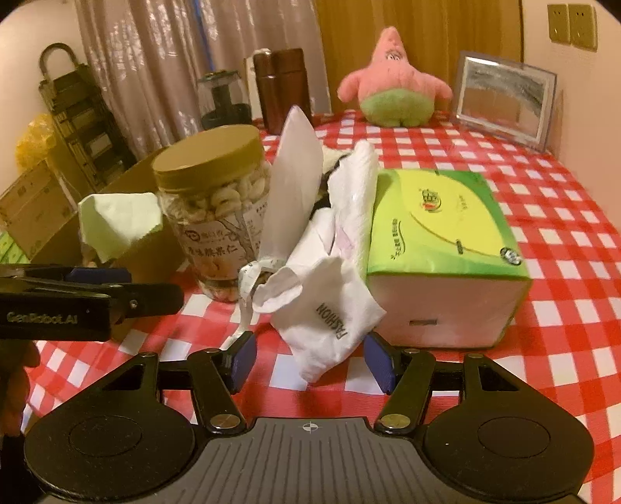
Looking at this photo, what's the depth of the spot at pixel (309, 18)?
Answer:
1044 mm
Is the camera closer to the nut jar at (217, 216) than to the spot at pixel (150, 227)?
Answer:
Yes
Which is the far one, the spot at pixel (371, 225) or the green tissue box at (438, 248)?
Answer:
The spot at pixel (371, 225)
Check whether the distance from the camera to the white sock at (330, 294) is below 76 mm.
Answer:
No
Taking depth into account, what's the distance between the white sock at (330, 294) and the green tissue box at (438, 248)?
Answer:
65 mm
